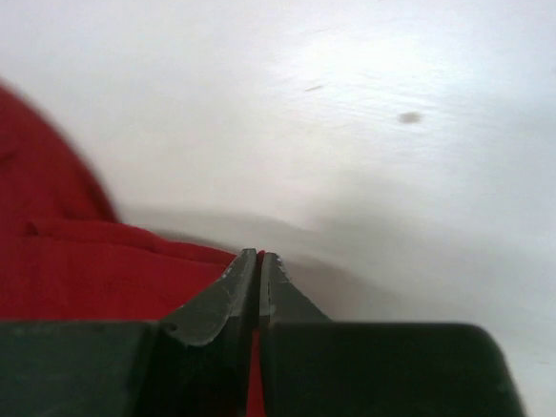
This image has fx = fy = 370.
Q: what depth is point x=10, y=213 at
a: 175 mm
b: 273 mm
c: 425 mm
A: b
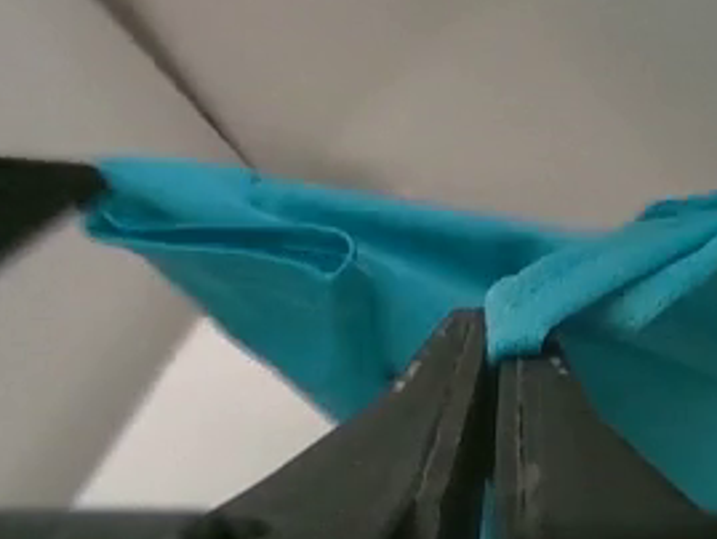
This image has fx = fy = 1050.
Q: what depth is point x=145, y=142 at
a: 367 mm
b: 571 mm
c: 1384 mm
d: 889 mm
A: d
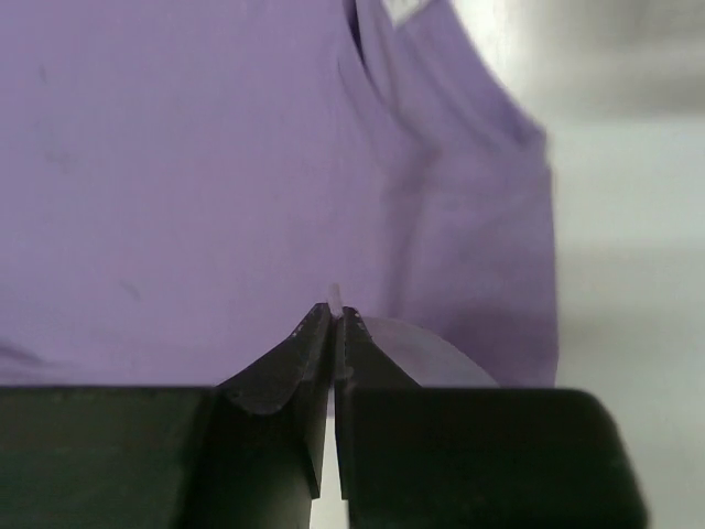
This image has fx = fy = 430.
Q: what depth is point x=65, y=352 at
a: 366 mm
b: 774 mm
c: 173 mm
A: a
